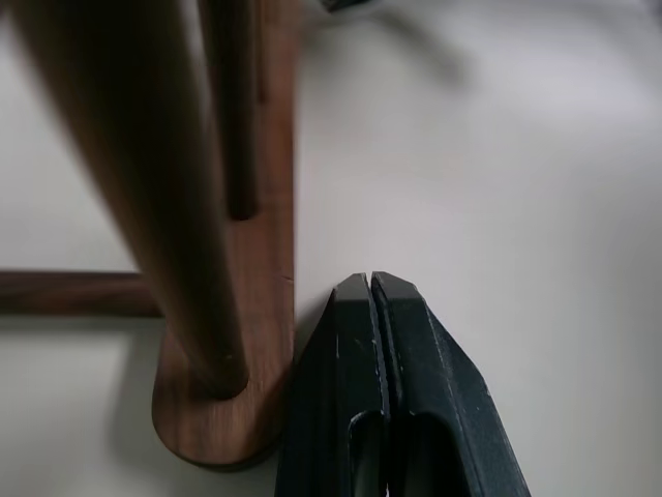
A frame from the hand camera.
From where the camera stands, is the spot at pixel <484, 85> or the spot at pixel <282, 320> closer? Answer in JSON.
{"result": "spot at pixel <282, 320>"}
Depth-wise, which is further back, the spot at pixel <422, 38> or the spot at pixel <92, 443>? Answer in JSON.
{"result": "spot at pixel <422, 38>"}
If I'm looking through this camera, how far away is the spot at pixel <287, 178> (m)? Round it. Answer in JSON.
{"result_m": 0.11}
